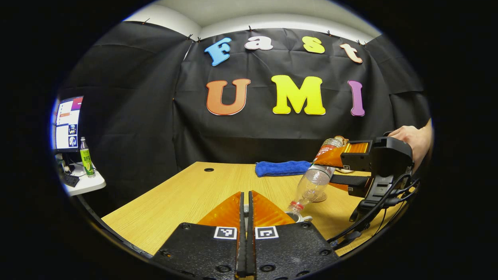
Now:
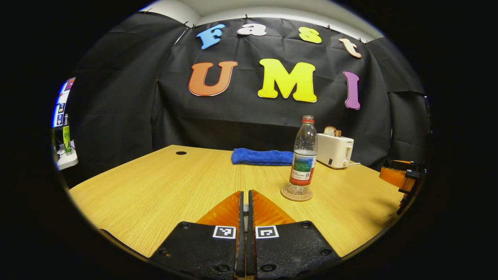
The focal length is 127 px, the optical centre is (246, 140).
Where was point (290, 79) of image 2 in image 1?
[300, 94]
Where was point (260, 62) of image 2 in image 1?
[272, 79]
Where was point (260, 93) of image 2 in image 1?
[274, 110]
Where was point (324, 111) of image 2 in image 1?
[332, 122]
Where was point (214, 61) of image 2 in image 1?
[227, 79]
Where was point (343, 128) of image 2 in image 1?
[351, 134]
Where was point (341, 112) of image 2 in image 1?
[348, 121]
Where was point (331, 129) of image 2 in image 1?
[340, 138]
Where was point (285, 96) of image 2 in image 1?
[297, 111]
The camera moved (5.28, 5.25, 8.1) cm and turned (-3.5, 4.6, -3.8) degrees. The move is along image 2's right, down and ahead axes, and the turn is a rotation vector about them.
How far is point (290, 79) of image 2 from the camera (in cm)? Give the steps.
Match in image 1: (300, 94)
Lens distortion: too large to triangulate
Estimated depth ≈ 62.6 cm
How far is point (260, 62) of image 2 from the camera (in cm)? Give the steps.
Match in image 1: (272, 79)
Lens distortion: too large to triangulate
Estimated depth ≈ 63.0 cm
